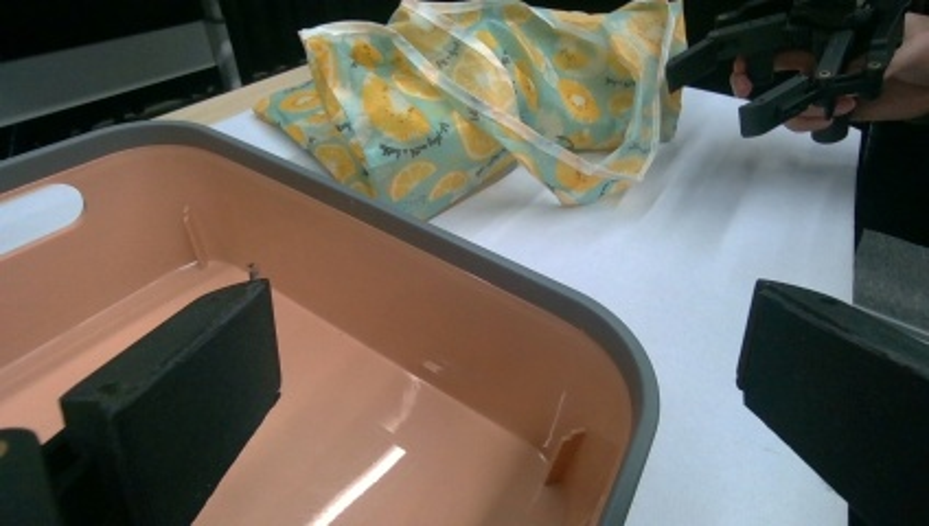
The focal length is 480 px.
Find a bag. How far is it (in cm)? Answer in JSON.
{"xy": [465, 90], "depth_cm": 31.2}
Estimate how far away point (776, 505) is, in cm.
20.1
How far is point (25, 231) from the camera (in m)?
0.304
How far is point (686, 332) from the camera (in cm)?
27.0
